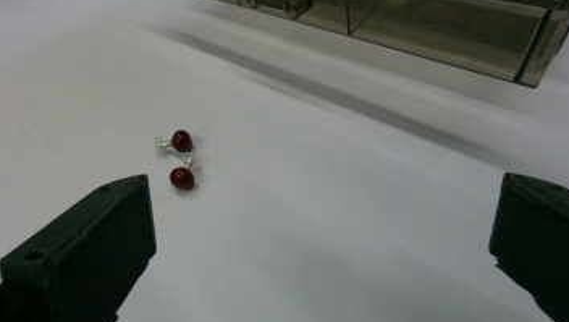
Taking depth into account, what's the distance between the spot at pixel [139, 316] and the spot at pixel [537, 25] in centimetres?
16.8 centimeters

From where the camera sits, does the spot at pixel [139, 316] lie nearer than the spot at pixel [537, 25]?
No

Any idea how far the spot at pixel [278, 279] is from the spot at pixel [380, 122] in centimetres?
8.9 centimeters

Depth to the spot at pixel [67, 206], please. I need it in centimetres.
16.8 centimeters

Which is the far one, the spot at pixel [380, 122] or the spot at pixel [44, 105]?
The spot at pixel [44, 105]

